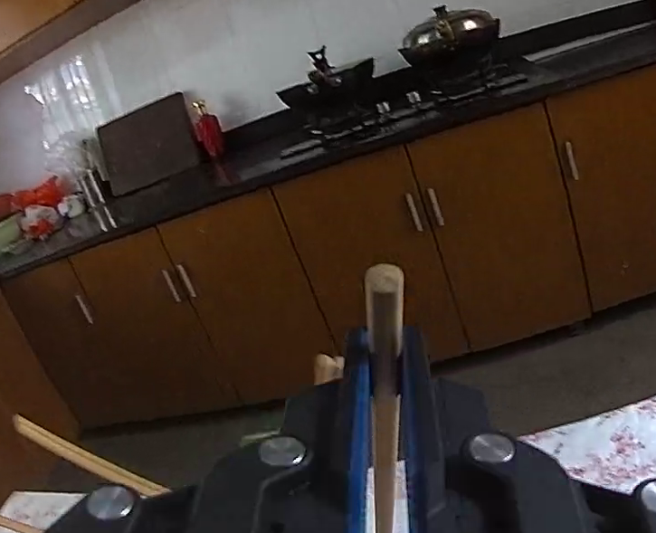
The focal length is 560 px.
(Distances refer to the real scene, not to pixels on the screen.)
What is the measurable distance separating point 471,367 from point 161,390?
40.96 inches

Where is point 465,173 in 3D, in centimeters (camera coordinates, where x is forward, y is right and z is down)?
(138.9, 35.3, -23.8)

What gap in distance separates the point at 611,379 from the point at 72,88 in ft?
7.282

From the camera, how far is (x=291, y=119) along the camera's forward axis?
6.374 ft

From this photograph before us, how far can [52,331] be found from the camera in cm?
183.1

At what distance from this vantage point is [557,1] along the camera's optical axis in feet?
5.400

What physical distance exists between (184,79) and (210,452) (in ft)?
4.381

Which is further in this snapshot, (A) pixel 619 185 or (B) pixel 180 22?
(B) pixel 180 22

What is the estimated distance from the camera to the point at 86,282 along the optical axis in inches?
67.21

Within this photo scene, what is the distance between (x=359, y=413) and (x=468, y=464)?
23mm

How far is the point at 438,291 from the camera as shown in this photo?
1.540m

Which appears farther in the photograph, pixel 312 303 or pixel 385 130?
pixel 312 303

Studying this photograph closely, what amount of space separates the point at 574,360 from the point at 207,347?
1107mm

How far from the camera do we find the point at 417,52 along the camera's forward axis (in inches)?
58.92

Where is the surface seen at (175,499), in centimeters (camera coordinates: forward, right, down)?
(7.9, -2.4, 3.6)

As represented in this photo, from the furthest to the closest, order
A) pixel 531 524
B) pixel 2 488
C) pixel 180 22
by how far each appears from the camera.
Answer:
1. pixel 180 22
2. pixel 2 488
3. pixel 531 524

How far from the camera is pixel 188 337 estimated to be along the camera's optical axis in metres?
1.727

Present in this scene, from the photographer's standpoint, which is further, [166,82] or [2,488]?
[166,82]

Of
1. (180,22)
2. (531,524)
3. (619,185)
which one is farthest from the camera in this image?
(180,22)

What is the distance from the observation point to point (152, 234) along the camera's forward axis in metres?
1.594

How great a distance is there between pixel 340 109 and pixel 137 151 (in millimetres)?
879

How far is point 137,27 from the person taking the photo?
6.300 ft

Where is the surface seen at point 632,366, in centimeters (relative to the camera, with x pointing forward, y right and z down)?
(132.5, 80.8, 29.0)
